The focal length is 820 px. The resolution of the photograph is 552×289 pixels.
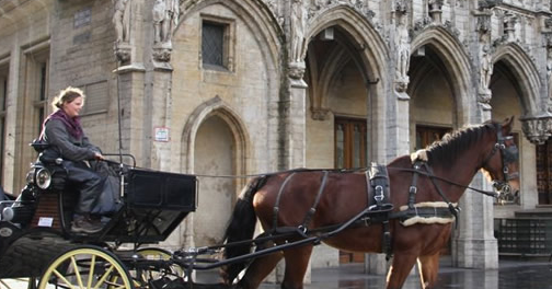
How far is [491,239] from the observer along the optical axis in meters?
17.8

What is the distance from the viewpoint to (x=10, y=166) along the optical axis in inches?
644

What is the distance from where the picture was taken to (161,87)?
13.0 m

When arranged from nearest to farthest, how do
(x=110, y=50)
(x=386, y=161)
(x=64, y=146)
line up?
(x=64, y=146) → (x=110, y=50) → (x=386, y=161)

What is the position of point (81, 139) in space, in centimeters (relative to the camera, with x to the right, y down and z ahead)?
(-176, -5, 771)

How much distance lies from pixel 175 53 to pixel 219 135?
181 cm

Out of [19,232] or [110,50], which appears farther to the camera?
[110,50]

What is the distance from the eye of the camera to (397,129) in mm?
16400

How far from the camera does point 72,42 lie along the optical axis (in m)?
14.6

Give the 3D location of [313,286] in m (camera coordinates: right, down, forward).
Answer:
(0.65, 2.42, 14.07)

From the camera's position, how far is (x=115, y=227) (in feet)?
24.2

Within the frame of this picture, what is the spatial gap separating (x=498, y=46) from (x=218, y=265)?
1345 centimetres

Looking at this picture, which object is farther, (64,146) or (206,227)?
(206,227)

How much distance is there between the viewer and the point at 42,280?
22.5 ft

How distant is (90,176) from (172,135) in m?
6.05

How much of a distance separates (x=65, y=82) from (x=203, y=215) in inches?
130

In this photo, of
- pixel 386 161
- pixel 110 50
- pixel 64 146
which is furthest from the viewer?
pixel 386 161

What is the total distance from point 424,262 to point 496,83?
1675 cm

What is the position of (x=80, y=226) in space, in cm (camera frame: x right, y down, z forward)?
(-169, 71, 737)

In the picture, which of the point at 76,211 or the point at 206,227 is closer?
the point at 76,211

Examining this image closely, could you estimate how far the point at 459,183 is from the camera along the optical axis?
8.06 meters

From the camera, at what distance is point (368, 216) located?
300 inches

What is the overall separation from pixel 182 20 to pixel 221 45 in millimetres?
1091
